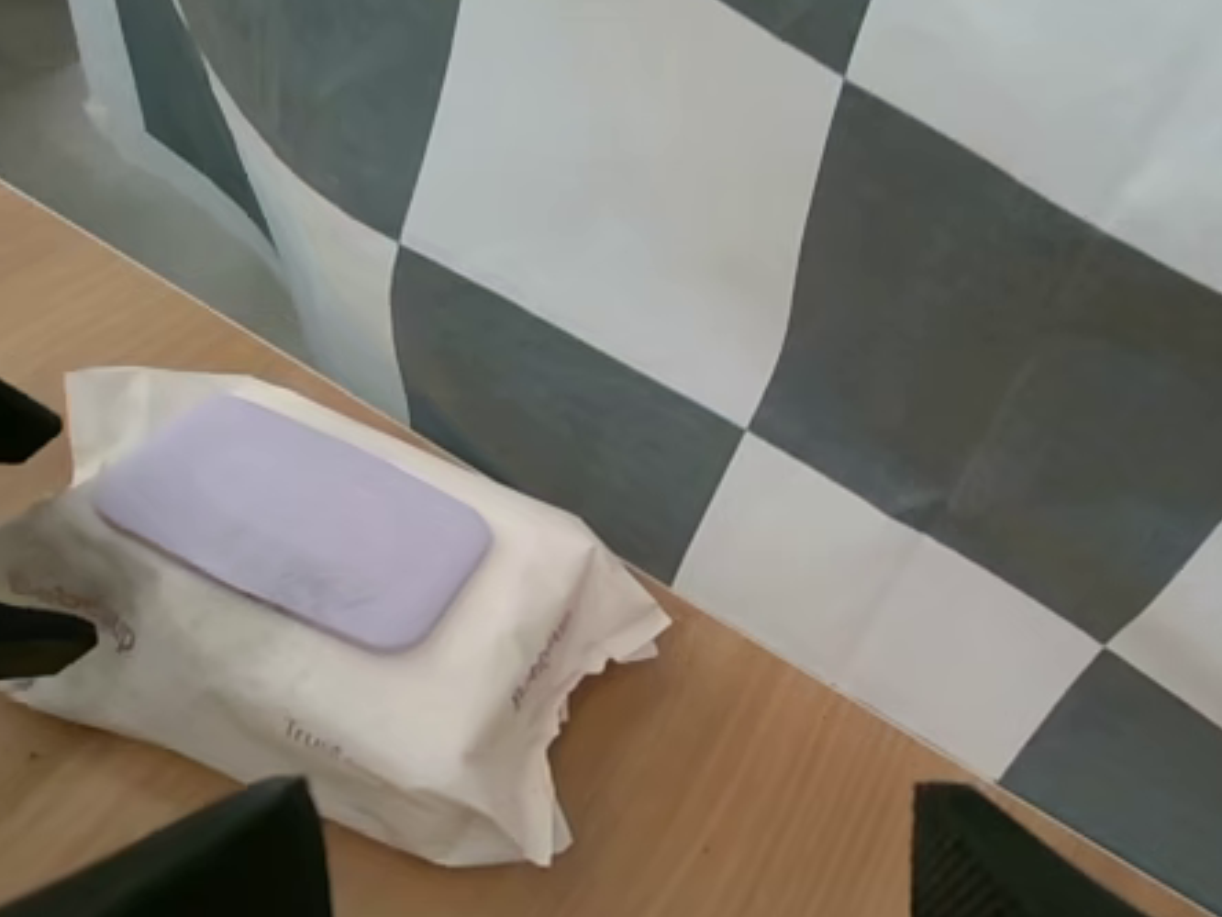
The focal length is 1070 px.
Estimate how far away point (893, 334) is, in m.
0.343
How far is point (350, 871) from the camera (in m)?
0.351
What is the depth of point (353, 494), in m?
0.352
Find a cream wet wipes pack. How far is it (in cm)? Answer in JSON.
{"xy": [422, 739], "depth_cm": 31.7}
